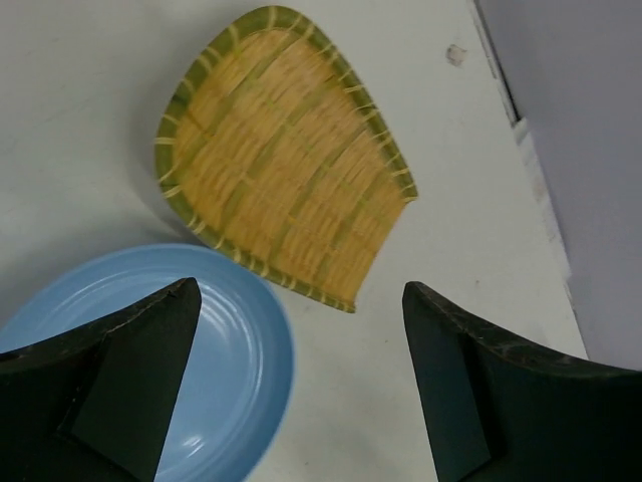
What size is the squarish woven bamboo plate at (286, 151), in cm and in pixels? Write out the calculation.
Physical size ≈ 16.6 cm
Edge pixels: (232, 259), (342, 57)
Apparent size = √((342 − 232)² + (259 − 57)²) = 230 px
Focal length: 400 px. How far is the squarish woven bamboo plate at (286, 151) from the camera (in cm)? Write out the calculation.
Distance from the camera = focal length × physical size / apparent size = 400 × 16.6 / 230 = 28.9 cm
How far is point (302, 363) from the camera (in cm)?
34.2
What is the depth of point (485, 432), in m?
0.076
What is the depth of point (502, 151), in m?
0.490
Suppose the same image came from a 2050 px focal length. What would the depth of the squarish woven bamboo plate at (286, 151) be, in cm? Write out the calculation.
Distance from the camera = focal length × physical size / apparent size = 2050 × 16.6 / 230 = 148.0 cm
